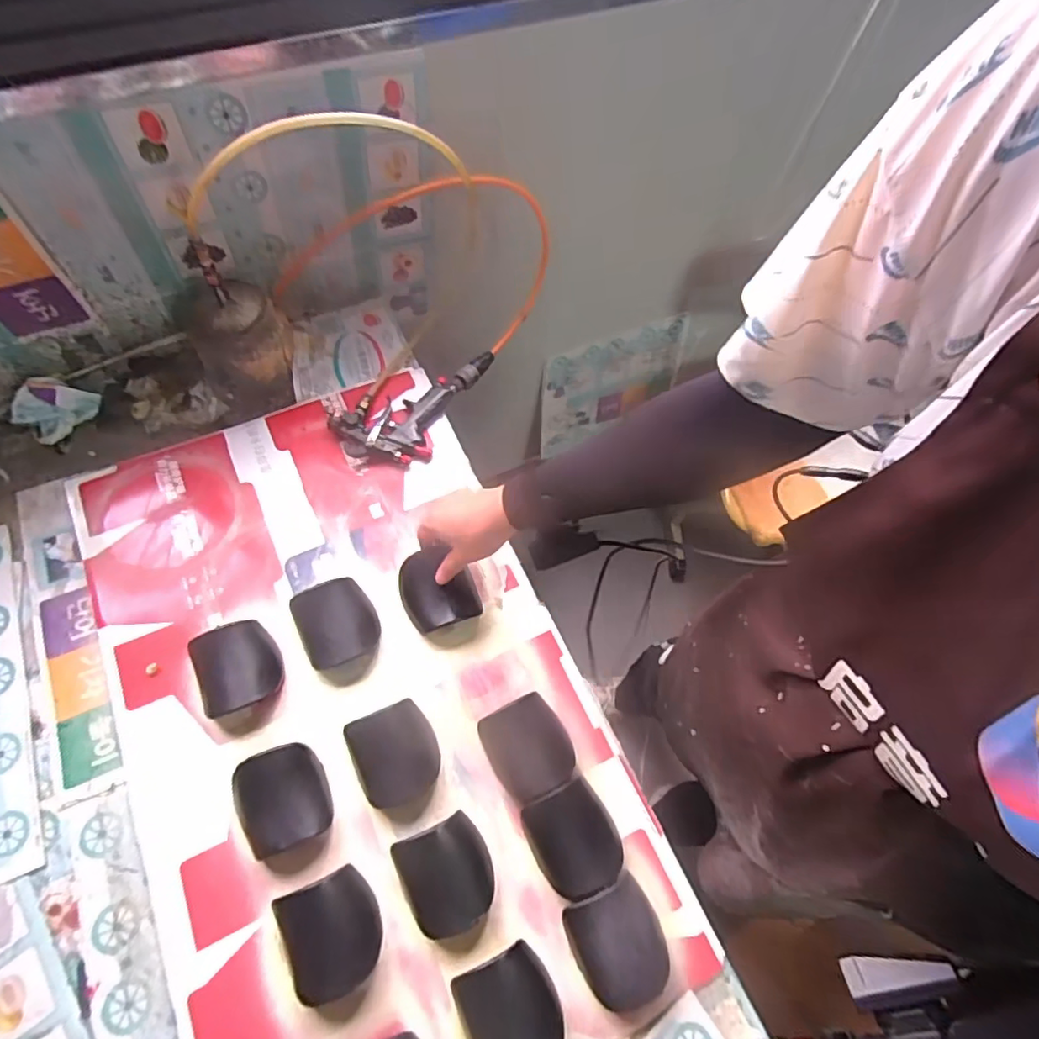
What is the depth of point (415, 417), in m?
0.765
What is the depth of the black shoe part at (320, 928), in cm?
51.4
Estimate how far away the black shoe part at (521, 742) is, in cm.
59.2
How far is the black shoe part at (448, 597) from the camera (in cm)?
65.9
